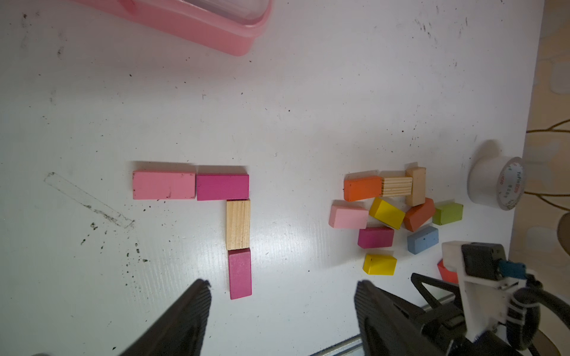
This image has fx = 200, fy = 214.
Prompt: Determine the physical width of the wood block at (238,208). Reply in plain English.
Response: Maybe 1.1 inches.

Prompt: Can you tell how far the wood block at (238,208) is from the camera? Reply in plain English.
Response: Looks like 9.7 inches.

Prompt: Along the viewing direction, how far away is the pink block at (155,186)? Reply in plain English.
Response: It's 8.4 inches away.

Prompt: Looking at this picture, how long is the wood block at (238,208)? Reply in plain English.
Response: Best guess, 2.3 inches.

